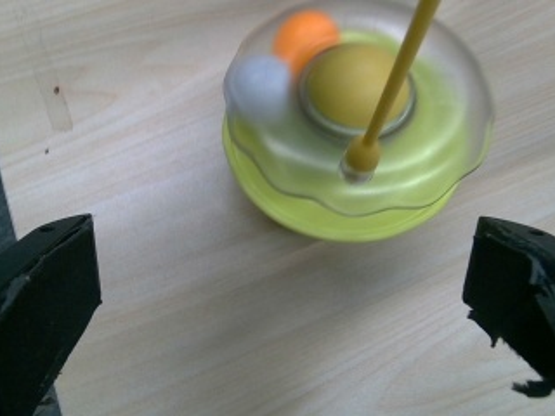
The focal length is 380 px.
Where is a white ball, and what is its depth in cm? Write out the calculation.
Location: (257, 77)
Endpoints: (226, 89), (288, 89)
Size in pixels = 288 - 226 = 62 px
Actual size ≈ 2.1 cm
Distance = focal length · actual size / size in pixels = 380 · 2.1 / 62 = 12.9 cm
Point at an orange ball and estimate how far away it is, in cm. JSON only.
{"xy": [309, 33], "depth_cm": 13.1}
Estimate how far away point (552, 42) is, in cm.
19.5
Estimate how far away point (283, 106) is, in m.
0.121
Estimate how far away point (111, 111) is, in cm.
17.9
